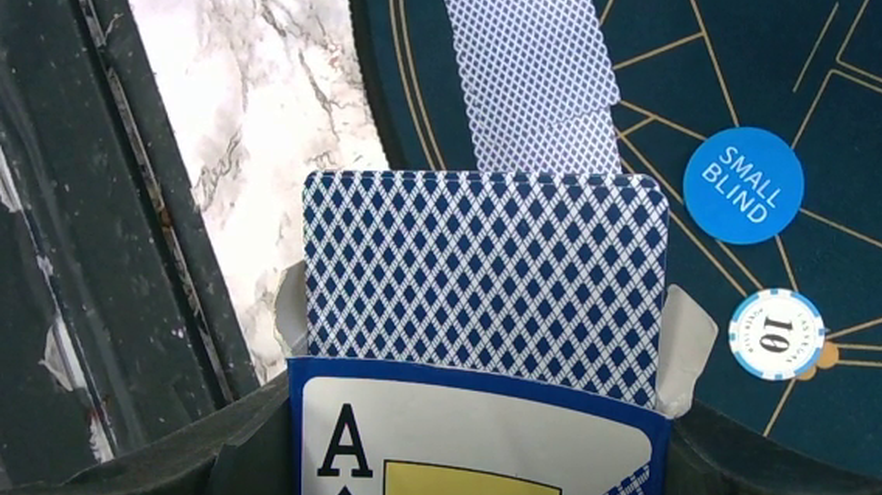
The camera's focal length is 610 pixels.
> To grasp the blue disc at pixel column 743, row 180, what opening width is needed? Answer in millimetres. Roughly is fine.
Around 50 mm, I'd say.
